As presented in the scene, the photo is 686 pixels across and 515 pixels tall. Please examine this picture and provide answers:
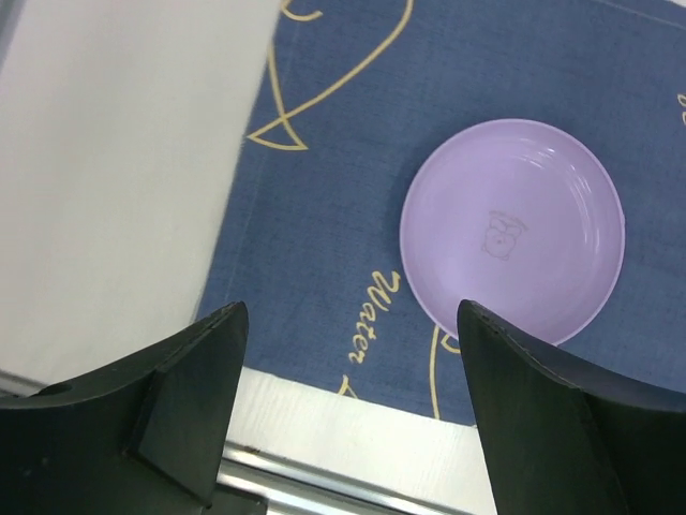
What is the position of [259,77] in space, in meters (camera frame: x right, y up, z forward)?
(-0.076, 0.154, 0.356)

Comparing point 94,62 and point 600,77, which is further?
point 600,77

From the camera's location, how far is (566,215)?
0.377 m

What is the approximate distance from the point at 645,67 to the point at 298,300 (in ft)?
1.262

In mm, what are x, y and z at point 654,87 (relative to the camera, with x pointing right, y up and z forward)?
(285, 159, 386)

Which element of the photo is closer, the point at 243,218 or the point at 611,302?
the point at 243,218

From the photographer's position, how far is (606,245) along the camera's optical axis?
36.8 centimetres

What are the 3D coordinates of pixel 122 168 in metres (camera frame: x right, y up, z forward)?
(-0.189, 0.075, 0.348)

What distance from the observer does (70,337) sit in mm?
348

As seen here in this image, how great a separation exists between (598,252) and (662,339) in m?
0.114

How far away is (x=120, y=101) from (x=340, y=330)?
268 mm

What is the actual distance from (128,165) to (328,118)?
0.569 feet

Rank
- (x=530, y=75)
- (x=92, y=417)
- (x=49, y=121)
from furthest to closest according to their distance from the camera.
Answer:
1. (x=530, y=75)
2. (x=49, y=121)
3. (x=92, y=417)

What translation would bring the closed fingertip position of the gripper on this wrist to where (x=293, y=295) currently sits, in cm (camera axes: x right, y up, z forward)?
(-4.9, -1.3, 21.3)

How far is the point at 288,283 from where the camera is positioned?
36.1 centimetres

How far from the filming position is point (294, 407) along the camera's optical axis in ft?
1.200

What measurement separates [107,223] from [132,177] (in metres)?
0.044

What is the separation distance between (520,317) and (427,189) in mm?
144

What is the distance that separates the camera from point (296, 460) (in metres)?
0.368

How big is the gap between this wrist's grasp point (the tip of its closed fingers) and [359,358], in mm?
230

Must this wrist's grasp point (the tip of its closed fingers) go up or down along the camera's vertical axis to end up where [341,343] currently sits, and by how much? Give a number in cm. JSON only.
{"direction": "down", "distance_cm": 5.6}

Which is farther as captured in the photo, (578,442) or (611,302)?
(611,302)

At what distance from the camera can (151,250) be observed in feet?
1.154

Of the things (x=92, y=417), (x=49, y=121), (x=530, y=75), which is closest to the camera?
(x=92, y=417)

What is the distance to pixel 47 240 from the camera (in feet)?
1.130

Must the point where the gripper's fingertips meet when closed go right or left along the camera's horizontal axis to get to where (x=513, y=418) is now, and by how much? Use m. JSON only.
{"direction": "right", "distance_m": 0.038}

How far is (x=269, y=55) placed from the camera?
354 millimetres
